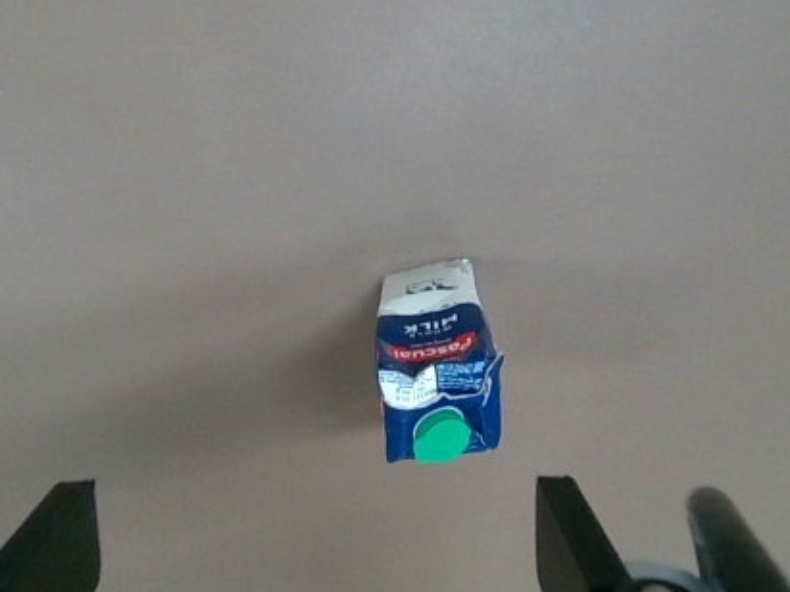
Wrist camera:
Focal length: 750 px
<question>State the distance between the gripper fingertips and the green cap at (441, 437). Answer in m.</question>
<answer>Close to 0.277 m.</answer>
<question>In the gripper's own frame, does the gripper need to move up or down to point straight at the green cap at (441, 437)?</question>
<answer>It's down.</answer>
